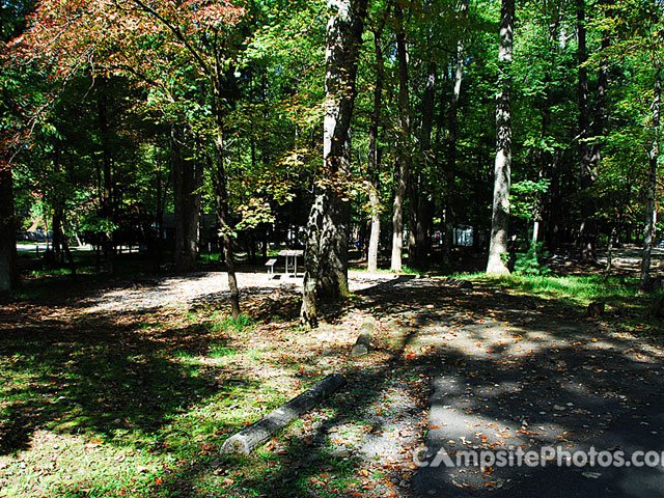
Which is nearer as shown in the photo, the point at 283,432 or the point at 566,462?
the point at 566,462

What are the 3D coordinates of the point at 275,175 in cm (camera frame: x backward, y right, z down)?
(-760, -105, -136)

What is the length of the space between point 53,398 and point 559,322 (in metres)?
8.37

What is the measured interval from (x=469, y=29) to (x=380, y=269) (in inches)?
412

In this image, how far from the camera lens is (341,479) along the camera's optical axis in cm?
332

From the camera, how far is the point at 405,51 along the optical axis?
16.7 metres

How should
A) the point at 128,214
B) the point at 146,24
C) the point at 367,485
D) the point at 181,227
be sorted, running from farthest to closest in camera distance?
1. the point at 128,214
2. the point at 181,227
3. the point at 146,24
4. the point at 367,485

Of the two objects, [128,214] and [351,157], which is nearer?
[351,157]

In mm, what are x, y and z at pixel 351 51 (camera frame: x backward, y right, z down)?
(-8067, 381, -3897)

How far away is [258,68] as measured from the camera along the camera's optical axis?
2183 cm

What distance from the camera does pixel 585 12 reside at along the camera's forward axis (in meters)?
16.6

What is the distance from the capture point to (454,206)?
852 inches

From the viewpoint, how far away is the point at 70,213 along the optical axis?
14.6 meters

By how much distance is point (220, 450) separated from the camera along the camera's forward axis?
3699 mm

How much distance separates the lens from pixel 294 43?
11596 mm

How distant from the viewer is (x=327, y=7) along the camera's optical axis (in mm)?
8353

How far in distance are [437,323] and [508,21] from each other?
1134 centimetres

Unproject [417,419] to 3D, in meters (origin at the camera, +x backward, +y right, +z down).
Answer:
(-4.43, 0.93, 1.85)

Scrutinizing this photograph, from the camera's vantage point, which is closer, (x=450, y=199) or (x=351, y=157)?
(x=351, y=157)

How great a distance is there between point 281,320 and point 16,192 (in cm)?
1121

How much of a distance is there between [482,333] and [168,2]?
785cm

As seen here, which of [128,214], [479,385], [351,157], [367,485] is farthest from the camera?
[128,214]

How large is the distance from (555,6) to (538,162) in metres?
9.08
